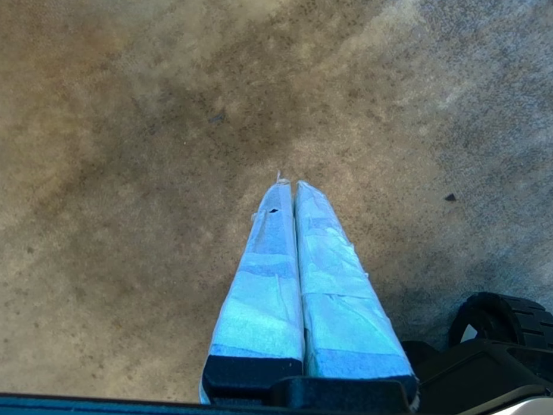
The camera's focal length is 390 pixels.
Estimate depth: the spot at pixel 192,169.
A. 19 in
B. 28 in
A. 19 in
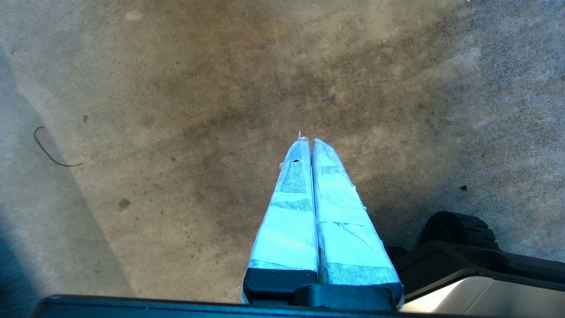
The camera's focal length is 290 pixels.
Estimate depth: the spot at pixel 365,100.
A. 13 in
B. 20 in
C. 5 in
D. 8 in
B. 20 in
